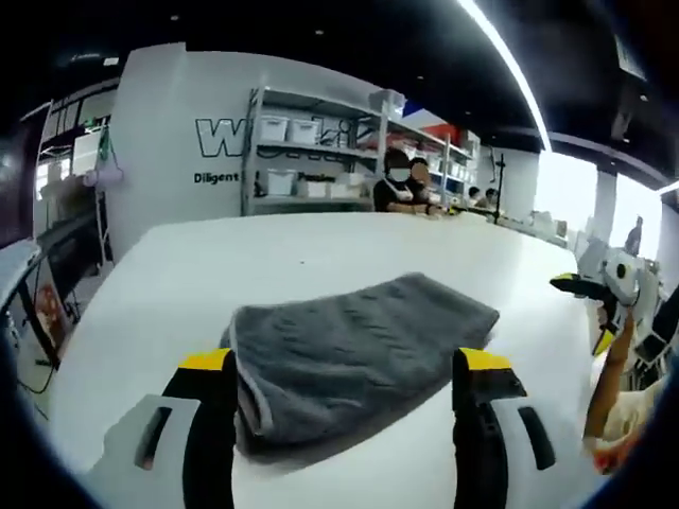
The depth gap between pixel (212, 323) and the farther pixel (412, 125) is 3.16 meters.
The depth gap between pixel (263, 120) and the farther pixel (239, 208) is 0.69 meters.
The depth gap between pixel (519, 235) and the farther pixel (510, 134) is 2.30 meters.
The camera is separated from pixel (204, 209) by 2.13 meters.
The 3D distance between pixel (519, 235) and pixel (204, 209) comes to 3.00 meters.
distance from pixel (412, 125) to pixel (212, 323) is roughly 4.21 meters
